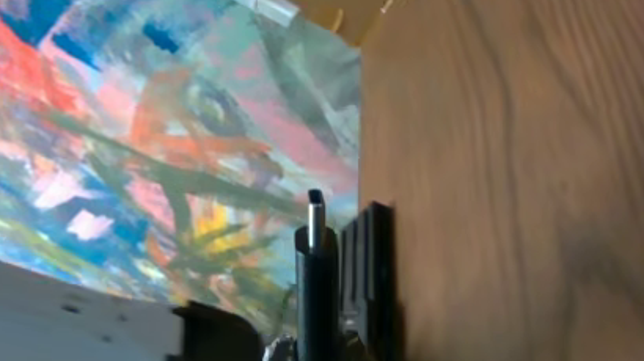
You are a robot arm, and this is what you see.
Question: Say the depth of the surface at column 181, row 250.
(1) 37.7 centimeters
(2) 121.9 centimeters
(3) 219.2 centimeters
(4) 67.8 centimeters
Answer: (2)

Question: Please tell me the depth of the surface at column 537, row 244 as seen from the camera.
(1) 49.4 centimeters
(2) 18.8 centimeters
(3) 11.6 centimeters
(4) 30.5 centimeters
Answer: (4)

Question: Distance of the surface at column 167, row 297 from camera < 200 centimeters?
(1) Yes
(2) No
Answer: (1)

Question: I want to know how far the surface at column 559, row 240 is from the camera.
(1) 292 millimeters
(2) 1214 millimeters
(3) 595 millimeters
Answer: (1)

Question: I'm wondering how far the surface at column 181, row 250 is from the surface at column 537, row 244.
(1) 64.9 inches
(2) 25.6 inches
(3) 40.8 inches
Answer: (3)

